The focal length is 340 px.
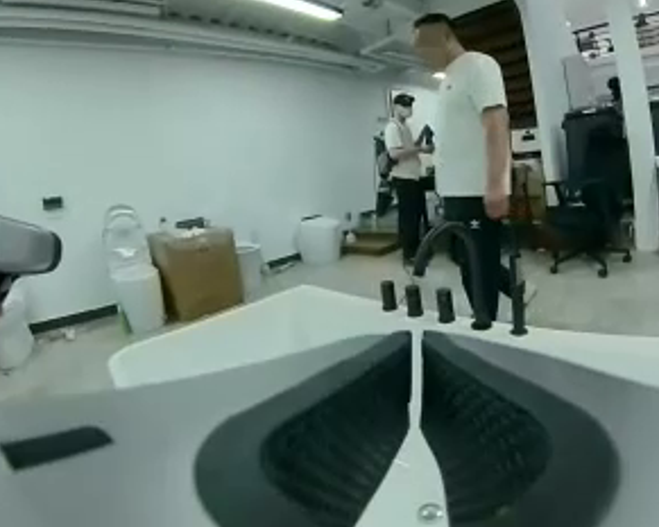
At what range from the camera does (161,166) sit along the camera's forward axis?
11.009 feet

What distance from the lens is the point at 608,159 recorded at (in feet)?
6.82

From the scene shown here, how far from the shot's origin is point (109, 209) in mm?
2995

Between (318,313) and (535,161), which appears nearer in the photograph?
(318,313)

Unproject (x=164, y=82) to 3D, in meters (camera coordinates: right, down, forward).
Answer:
(-1.802, -1.739, 3.191)

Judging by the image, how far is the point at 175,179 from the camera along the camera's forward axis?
136.26 inches

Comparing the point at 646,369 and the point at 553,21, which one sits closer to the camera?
the point at 646,369

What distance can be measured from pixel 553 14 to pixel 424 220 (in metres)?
3.43

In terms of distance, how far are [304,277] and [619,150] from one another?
3.22 m

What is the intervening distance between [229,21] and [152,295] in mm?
3033

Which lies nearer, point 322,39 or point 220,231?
point 220,231

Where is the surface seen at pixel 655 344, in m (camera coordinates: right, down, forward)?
(0.660, 0.224, 0.539)

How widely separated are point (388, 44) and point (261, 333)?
4243mm

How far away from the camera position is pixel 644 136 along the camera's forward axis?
1.88 meters

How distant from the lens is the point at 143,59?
3.02 metres

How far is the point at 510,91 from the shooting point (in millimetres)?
3945

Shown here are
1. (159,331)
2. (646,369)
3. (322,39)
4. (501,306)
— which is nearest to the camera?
(646,369)

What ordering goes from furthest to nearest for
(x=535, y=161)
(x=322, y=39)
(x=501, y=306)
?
1. (x=322, y=39)
2. (x=535, y=161)
3. (x=501, y=306)

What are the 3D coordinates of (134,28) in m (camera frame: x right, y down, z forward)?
(-1.901, -1.957, 2.561)

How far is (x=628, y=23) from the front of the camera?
1.63m

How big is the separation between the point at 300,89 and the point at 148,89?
1883 millimetres

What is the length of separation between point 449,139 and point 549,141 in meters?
2.27

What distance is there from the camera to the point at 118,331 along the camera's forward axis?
2.90 metres
